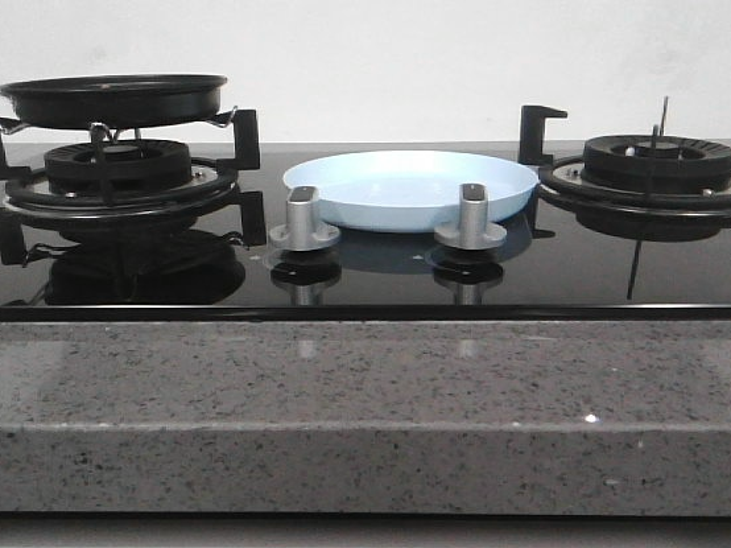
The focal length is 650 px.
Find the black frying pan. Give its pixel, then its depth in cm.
(87, 101), 43.8 cm
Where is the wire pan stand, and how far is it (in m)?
(227, 120), 0.533 m
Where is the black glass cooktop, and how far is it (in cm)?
(557, 262), 83.5 cm
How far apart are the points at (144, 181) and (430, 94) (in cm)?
40.0
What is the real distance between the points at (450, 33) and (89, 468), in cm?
65.6
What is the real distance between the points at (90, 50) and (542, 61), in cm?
52.7
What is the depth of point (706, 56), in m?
0.747
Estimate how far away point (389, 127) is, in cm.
78.0
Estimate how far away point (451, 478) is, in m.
0.242
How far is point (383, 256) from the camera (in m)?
0.409
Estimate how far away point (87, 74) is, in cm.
76.5
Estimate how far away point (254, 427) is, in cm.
23.5
